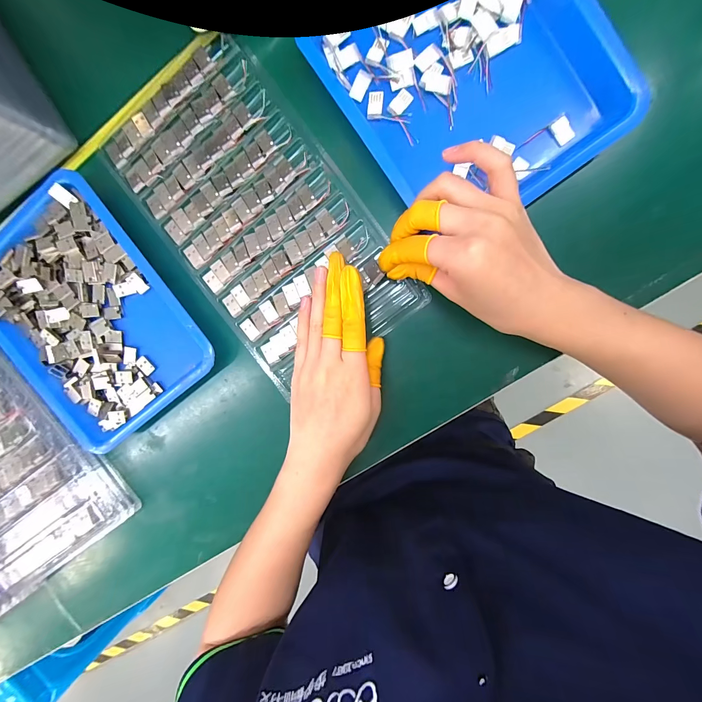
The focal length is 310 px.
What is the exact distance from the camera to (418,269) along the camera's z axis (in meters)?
0.232

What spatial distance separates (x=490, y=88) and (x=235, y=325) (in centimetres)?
28.8

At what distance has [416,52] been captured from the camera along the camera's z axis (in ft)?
0.790

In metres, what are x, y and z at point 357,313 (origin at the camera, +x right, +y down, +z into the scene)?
(0.005, -0.029, 0.235)

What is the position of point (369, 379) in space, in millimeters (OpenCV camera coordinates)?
(15, 23, 250)

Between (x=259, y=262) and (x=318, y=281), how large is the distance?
0.068m

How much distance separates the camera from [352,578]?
0.251 meters

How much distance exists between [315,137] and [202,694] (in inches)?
17.22

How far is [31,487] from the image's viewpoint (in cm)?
31.7

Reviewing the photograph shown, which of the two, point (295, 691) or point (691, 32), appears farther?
point (691, 32)

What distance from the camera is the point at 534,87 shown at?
23.6 cm

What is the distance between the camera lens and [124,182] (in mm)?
282

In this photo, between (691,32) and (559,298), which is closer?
(559,298)

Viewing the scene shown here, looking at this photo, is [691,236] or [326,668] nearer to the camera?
[326,668]

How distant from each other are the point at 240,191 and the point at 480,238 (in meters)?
0.209

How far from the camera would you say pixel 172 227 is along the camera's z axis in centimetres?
28.2

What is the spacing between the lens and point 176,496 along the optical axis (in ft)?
1.110

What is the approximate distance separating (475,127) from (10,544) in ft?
2.001

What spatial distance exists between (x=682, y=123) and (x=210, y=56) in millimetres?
412

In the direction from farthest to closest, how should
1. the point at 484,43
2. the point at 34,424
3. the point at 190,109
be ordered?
the point at 34,424 > the point at 190,109 > the point at 484,43

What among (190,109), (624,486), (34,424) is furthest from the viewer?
(624,486)

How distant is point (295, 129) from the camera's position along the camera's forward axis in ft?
0.853

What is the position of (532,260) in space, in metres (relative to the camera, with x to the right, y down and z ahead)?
(0.113, -0.057, 0.193)
